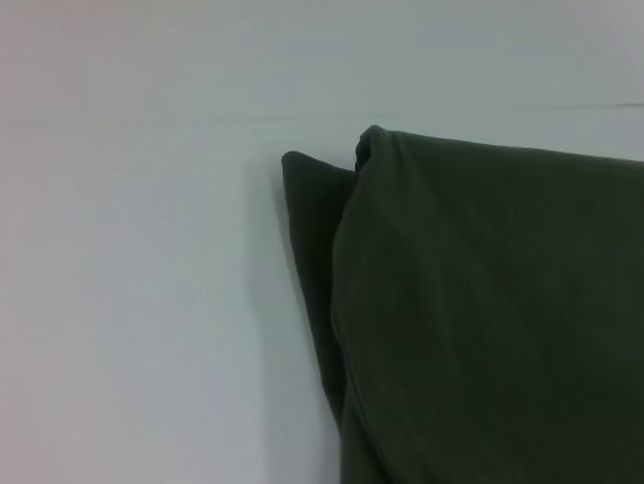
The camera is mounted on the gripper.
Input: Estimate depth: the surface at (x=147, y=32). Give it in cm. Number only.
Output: 36.4
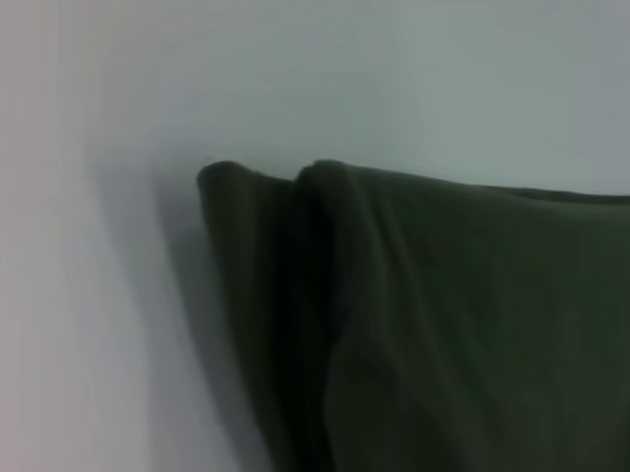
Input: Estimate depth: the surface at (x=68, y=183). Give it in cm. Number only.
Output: 20.8
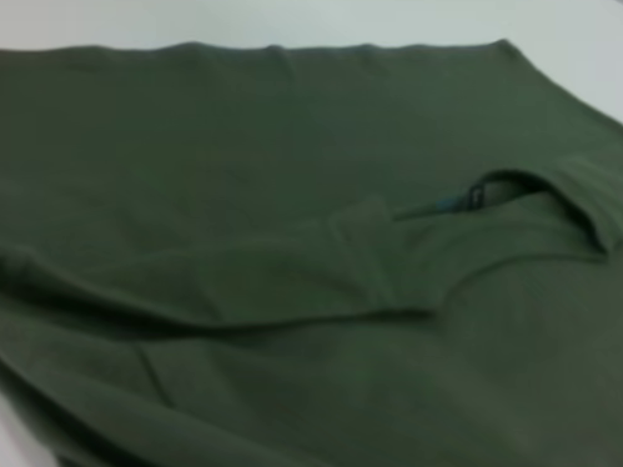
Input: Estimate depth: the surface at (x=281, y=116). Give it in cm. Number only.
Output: 47.3
